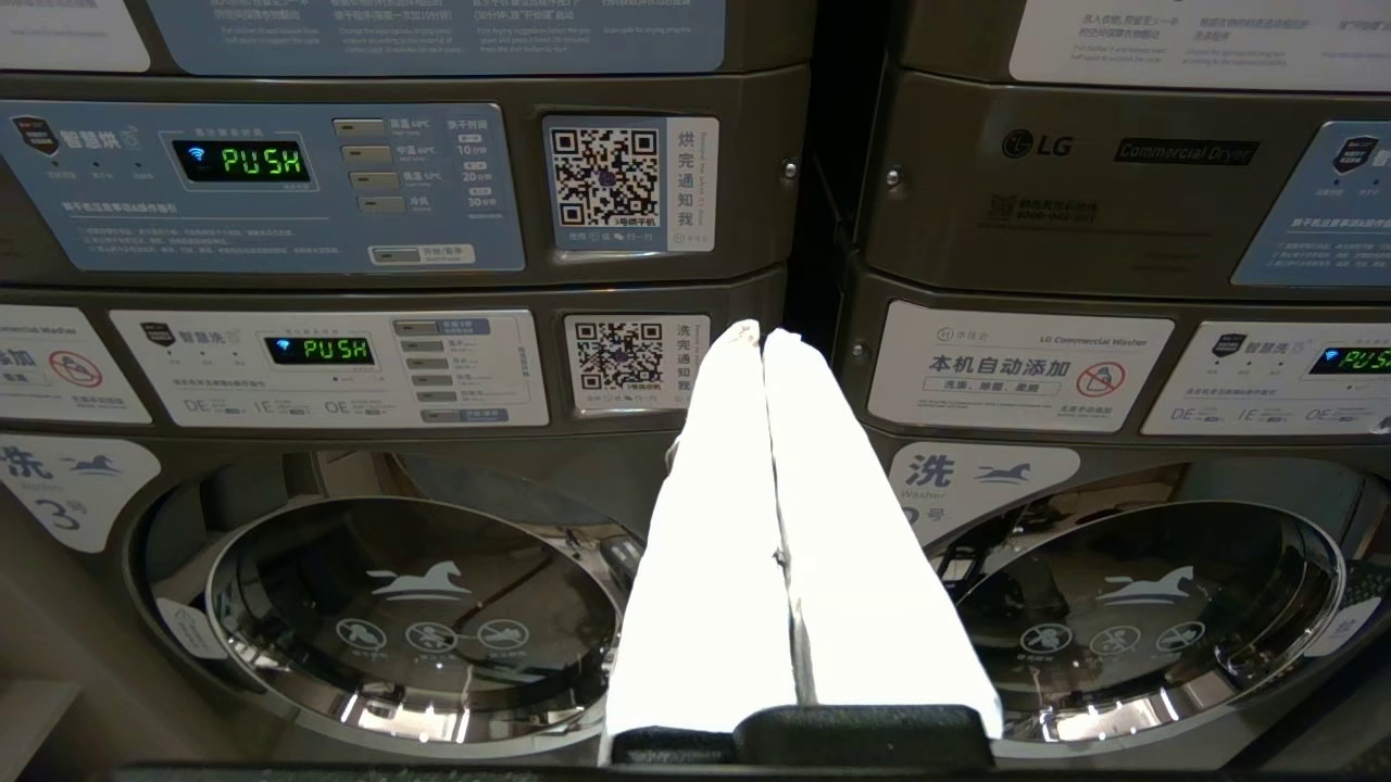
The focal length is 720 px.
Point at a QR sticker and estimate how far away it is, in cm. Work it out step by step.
Position in the image: (605, 159)
Edges: (553, 177), (660, 177)
Size in pixels = 660 - 553 = 107 px
True size ~ 6.2 cm
Distance from the camera = focal length * true size / size in pixels = 720 * 6.2 / 107 = 41.7 cm
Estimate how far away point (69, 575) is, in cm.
72.0
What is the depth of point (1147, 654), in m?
0.792
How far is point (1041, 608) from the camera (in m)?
0.736
